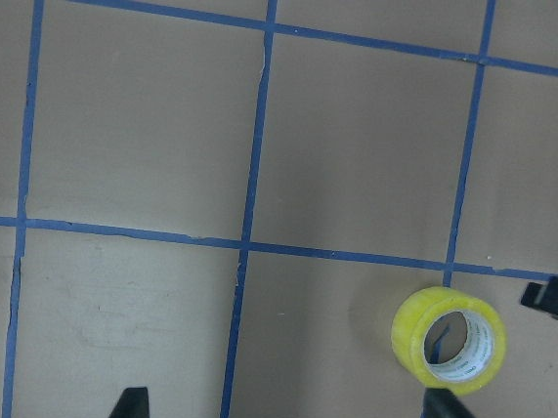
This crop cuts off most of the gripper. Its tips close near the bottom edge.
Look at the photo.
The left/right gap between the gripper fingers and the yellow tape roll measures 0.244 meters to the right.
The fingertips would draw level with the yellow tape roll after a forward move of 0.335 meters.
